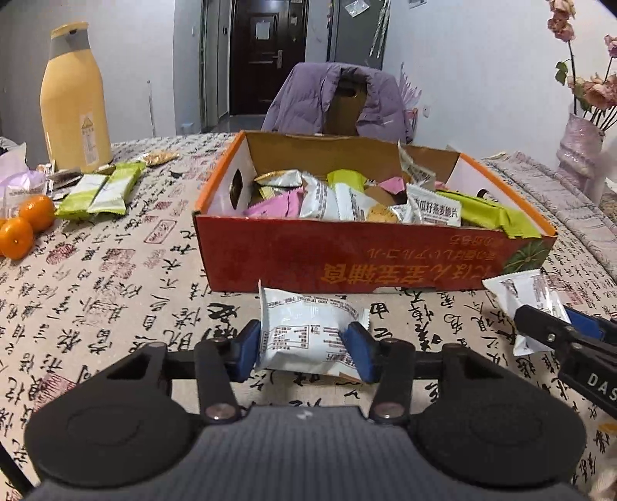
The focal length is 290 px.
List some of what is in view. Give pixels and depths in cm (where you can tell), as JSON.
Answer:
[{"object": "tall yellow bottle", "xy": [73, 100]}, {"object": "white snack packet", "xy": [308, 320], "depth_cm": 15.5}, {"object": "red cardboard box", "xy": [347, 262], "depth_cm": 20.6}, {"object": "purple jacket", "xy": [308, 96], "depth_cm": 102.8}]

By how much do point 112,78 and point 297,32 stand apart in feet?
9.721

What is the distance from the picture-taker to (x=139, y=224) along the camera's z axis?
29.2 centimetres

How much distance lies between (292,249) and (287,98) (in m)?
1.063

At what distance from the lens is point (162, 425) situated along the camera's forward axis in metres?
0.048

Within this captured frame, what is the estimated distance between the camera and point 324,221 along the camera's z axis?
18.1cm

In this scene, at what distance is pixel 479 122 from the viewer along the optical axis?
1.115 meters

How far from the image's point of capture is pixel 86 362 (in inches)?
5.97

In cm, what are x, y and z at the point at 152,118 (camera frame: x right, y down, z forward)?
(-145.3, -131.3, 223.4)

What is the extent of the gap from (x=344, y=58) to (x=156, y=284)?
120.33 inches

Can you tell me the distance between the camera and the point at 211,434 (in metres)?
0.049

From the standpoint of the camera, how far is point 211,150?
0.509 meters

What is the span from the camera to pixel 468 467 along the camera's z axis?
1.42 inches

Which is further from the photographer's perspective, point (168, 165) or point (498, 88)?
point (498, 88)

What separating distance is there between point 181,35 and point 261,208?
2.877 metres

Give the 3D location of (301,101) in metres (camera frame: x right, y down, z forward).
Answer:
(-0.018, -0.621, 1.035)

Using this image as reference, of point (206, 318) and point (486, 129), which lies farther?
point (486, 129)
